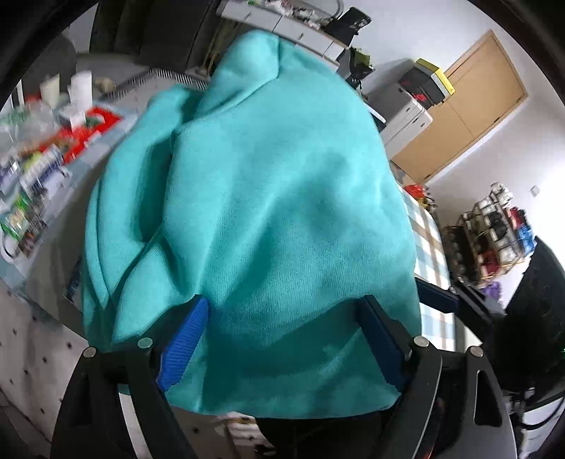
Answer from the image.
Question: distance camera the surface at (454, 171)
Measure in cm. Number only.
Answer: 175

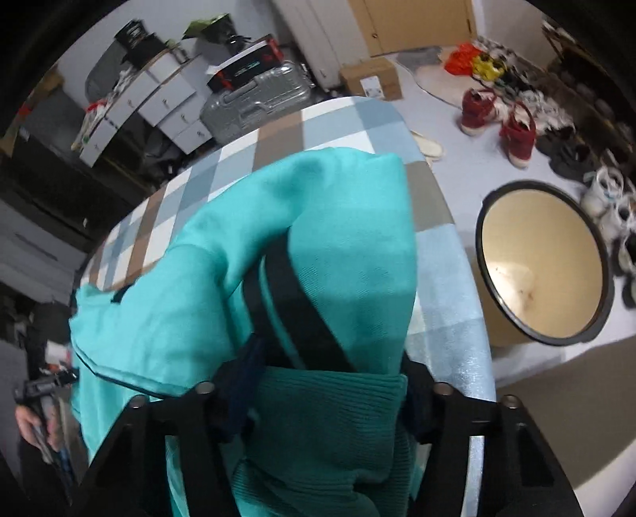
Question: distance camera the surface at (365, 446)
Measure in cm. Number only.
Answer: 7

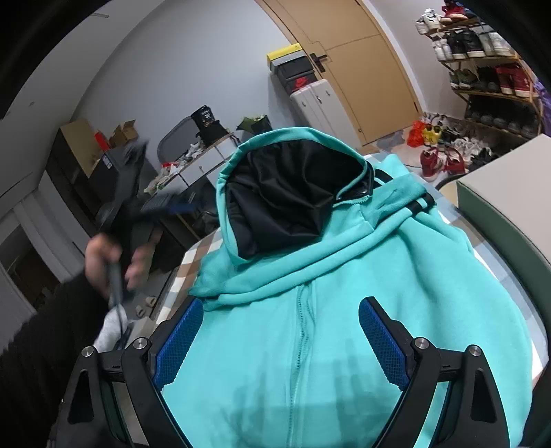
Question: distance camera the surface at (399, 158)
Measure in cm. Number only.
Answer: 120

